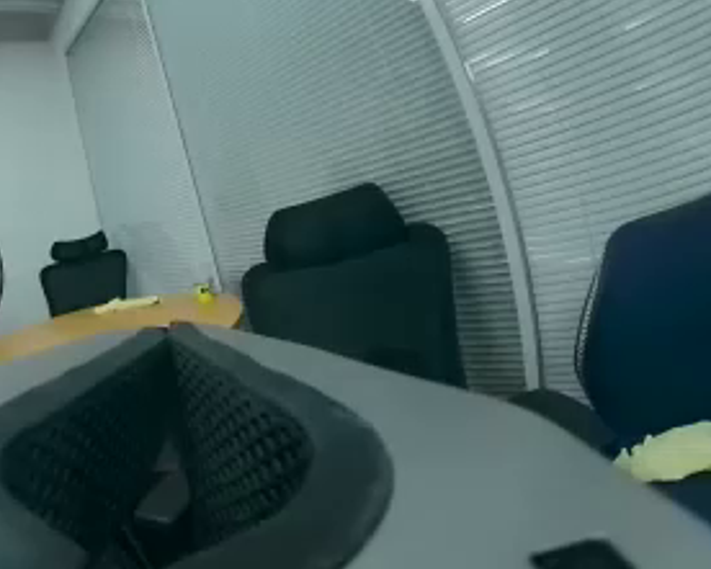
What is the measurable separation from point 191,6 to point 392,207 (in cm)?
109.1

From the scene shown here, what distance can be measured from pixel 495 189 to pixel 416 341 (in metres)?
0.386

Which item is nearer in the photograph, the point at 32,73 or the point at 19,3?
the point at 19,3

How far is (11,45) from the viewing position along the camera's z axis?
1.546 meters

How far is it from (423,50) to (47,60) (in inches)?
100.28

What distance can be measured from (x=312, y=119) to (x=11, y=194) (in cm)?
199.3

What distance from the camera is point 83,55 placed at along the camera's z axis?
1.637 m

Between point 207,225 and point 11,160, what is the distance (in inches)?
59.68

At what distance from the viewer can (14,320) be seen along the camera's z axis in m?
1.793

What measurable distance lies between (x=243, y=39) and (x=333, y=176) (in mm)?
574

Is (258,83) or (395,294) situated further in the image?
(258,83)

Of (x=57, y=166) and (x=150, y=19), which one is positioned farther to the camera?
(x=57, y=166)

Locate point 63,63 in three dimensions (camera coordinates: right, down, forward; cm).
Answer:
(-192.6, -142.9, 182.2)

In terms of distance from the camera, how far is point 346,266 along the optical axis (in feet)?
3.453

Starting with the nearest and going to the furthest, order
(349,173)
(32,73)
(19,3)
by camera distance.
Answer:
(349,173) < (19,3) < (32,73)

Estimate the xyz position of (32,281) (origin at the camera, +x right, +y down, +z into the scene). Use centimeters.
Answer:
(-184.9, 13.8, 185.3)

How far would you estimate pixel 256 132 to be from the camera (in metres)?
1.244

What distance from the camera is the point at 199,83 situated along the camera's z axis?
1.279 meters

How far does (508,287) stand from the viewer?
1.064 m

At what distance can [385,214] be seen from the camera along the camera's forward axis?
1.027 m

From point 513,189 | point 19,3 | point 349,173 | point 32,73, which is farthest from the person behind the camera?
point 32,73

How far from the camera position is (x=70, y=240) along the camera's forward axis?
6.550 feet

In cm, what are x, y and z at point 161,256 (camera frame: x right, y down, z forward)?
(-93.0, -9.5, 179.4)
